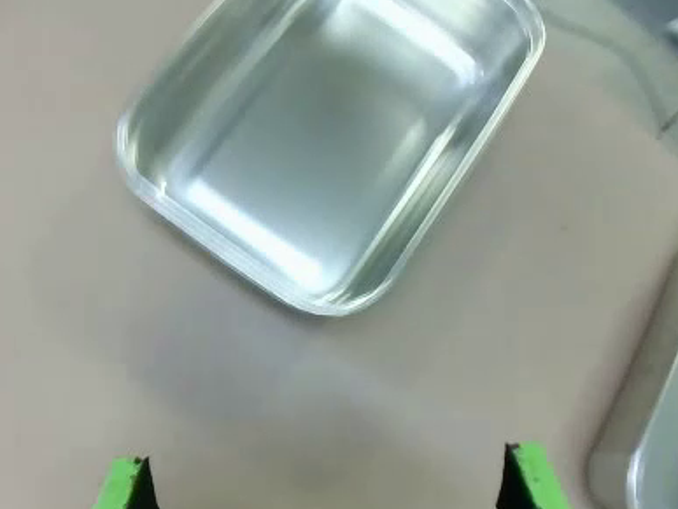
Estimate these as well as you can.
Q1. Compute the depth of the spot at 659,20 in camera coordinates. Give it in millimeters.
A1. The spot at 659,20 sits about 1558 mm away.

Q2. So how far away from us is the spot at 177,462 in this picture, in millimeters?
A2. Its depth is about 265 mm.

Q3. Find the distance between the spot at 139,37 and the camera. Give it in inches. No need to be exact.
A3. Depth: 12 in.

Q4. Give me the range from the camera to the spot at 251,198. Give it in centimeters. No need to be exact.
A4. Close to 29 cm.

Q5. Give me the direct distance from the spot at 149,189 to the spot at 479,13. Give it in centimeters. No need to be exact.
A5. approx 19 cm

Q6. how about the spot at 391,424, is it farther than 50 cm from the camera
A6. no

